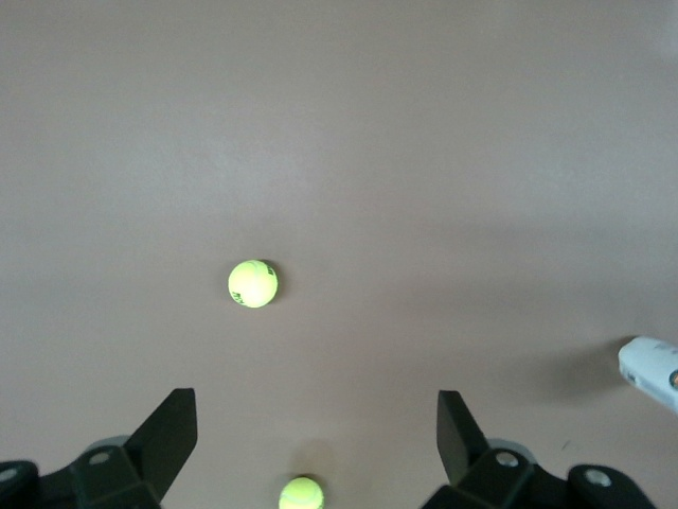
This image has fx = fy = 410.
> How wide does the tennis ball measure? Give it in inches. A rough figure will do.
approximately 3 inches
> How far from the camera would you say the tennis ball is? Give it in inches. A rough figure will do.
approximately 22 inches
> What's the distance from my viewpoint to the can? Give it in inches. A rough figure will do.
approximately 21 inches
